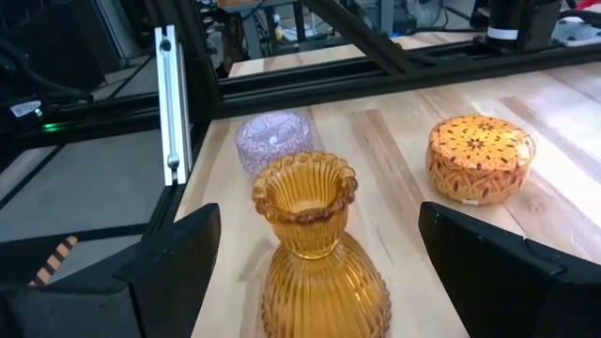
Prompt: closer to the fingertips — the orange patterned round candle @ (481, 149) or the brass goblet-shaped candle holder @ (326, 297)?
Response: brass goblet-shaped candle holder

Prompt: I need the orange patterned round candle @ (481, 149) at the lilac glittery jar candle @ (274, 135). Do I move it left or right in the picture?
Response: left

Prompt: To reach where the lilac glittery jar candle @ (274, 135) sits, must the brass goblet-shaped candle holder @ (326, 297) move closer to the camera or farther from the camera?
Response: farther

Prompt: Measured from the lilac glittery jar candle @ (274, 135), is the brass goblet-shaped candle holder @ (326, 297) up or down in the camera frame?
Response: down

